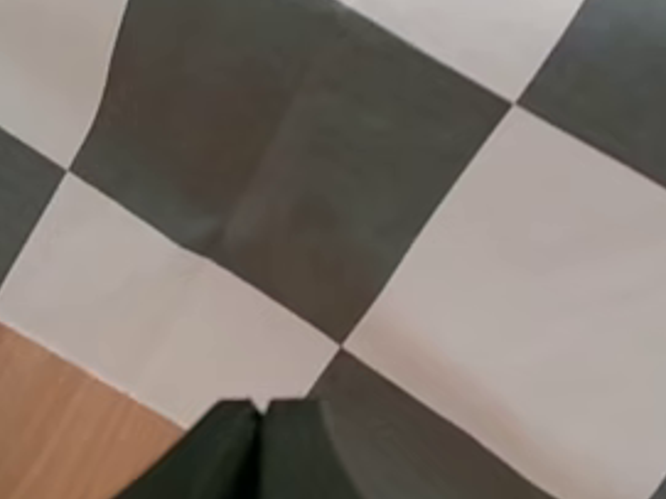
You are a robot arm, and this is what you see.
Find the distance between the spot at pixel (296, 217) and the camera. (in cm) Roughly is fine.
43
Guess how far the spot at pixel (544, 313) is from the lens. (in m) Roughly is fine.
0.42
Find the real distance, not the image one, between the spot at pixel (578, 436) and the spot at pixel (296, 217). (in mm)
167
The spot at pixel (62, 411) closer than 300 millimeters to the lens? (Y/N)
N.
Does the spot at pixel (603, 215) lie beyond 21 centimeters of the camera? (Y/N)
Y.
